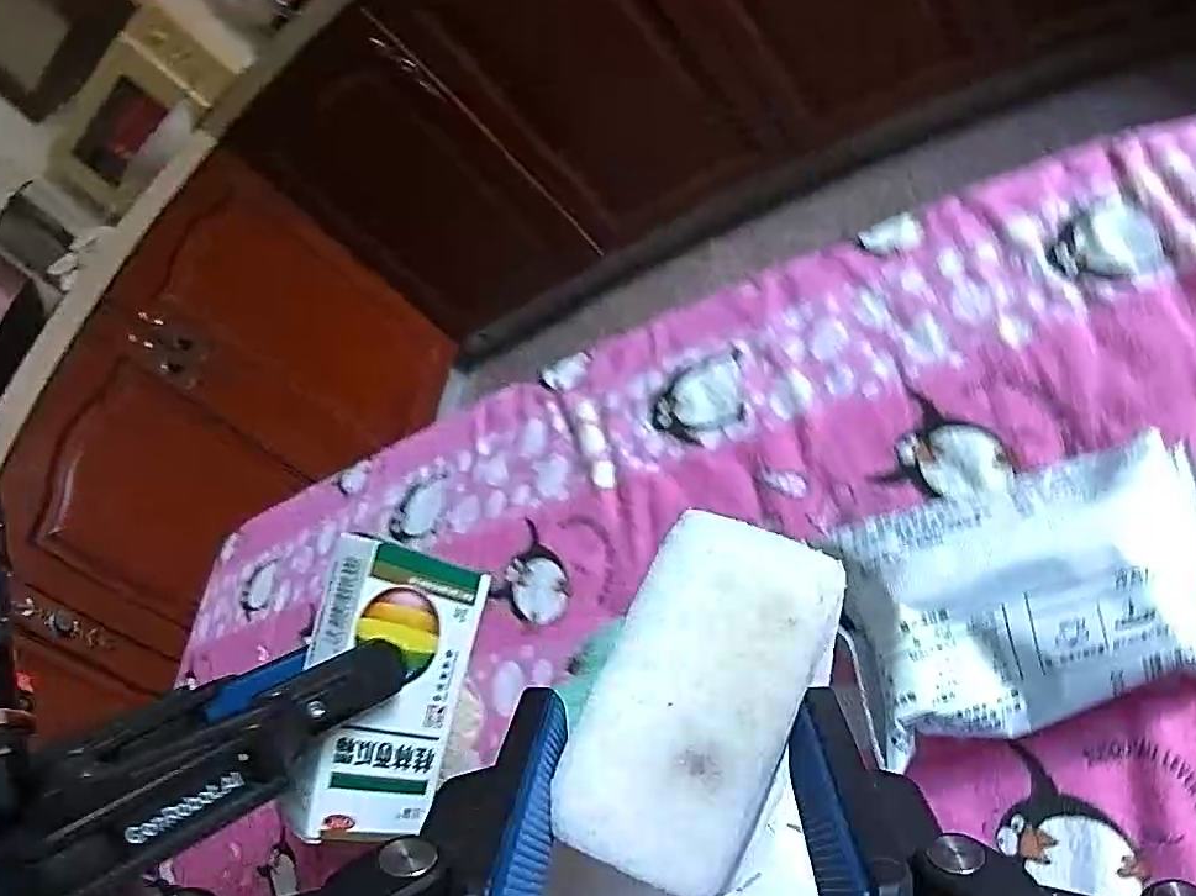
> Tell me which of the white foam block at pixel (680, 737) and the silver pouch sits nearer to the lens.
white foam block
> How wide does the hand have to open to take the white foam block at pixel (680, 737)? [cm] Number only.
3.0
